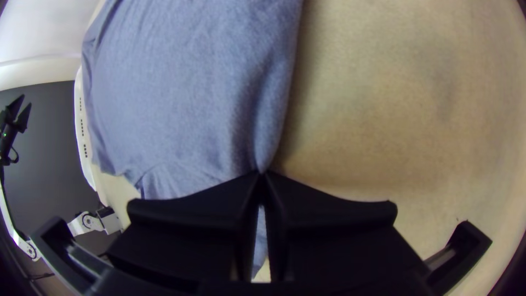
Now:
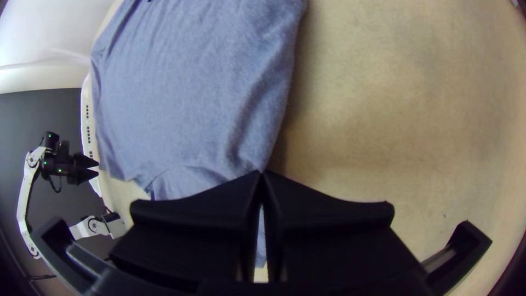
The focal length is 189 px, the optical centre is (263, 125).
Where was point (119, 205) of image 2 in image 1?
[112, 200]
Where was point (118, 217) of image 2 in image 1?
[112, 212]
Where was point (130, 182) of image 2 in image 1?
[120, 177]
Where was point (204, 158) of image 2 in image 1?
[197, 154]
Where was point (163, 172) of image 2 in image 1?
[152, 167]
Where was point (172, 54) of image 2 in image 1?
[160, 38]
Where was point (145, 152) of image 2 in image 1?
[134, 145]
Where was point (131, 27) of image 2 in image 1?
[120, 13]
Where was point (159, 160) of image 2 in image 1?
[148, 155]
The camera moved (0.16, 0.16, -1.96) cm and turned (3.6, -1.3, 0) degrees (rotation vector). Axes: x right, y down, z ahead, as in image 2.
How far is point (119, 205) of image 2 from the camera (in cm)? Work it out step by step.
Same point in image 1: (112, 200)
Lens distortion: too large to triangulate
Depth by eye ≈ 36.3 cm
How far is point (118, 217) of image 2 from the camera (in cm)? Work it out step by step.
Same point in image 1: (112, 212)
Lens distortion: too large to triangulate
Depth by eye ≈ 38.2 cm
